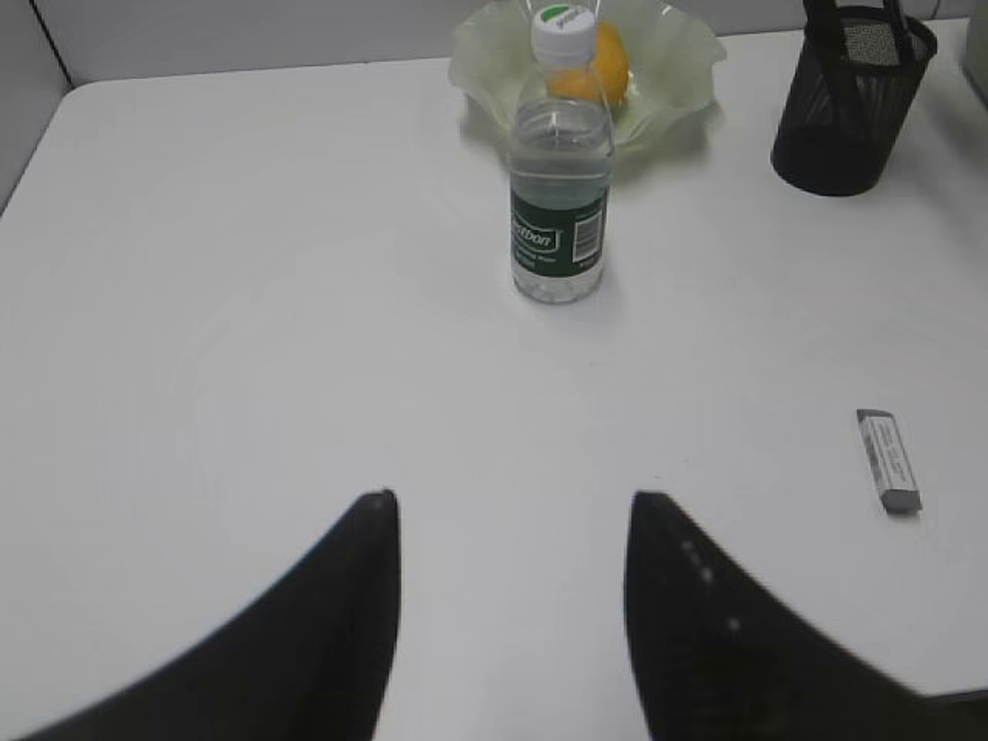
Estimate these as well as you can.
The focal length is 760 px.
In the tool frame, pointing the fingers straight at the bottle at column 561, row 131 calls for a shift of 3.0cm to the right and 3.7cm up.
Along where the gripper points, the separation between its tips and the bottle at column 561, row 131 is 31.4cm.
